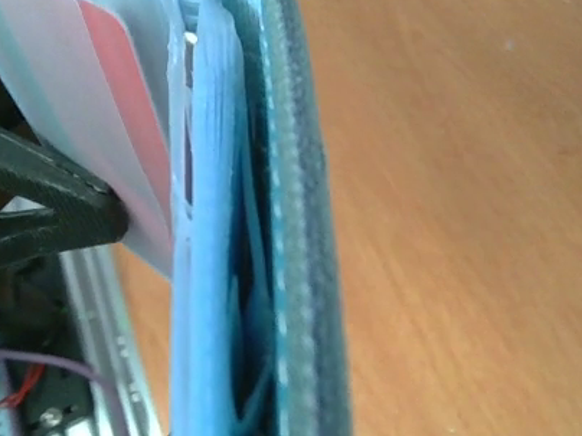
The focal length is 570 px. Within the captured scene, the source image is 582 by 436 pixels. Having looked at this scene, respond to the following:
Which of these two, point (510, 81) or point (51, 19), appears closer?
point (51, 19)

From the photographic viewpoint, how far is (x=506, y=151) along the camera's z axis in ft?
1.510

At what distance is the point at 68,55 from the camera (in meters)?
0.096

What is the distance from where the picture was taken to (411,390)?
403 mm

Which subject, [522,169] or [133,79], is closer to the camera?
[133,79]

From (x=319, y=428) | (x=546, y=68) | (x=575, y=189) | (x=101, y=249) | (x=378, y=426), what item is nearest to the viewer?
(x=319, y=428)

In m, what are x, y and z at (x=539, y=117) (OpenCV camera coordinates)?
(0.193, -0.079, 0.466)

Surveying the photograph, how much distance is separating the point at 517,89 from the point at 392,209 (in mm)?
142

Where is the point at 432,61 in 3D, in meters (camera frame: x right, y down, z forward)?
(0.122, -0.136, 0.512)

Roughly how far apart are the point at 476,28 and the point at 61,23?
487 mm

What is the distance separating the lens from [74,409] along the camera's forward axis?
447 mm

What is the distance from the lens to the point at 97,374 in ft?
1.497

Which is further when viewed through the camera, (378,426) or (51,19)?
(378,426)

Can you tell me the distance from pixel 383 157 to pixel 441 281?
117mm

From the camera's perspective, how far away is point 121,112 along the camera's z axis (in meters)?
0.096

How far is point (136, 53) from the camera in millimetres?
82

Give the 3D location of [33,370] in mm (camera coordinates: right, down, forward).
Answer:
(-220, 131, 461)

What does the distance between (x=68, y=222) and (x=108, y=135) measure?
35 millimetres

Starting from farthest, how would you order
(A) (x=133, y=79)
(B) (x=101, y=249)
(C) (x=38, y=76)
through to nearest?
(B) (x=101, y=249) → (C) (x=38, y=76) → (A) (x=133, y=79)

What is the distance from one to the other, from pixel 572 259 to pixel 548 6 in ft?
0.748

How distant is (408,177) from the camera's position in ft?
1.547

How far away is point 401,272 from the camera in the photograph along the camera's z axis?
1.444ft
